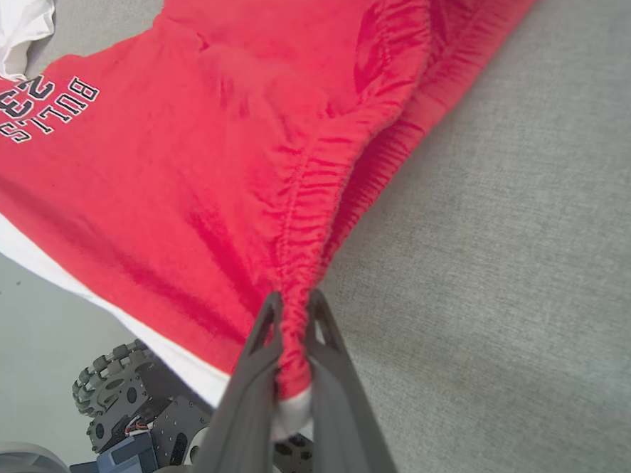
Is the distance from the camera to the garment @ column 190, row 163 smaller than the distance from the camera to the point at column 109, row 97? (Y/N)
Y
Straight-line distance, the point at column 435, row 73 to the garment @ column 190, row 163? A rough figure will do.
115 millimetres
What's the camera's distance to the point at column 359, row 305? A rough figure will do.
151 millimetres
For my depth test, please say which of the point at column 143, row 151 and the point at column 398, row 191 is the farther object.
the point at column 143, row 151
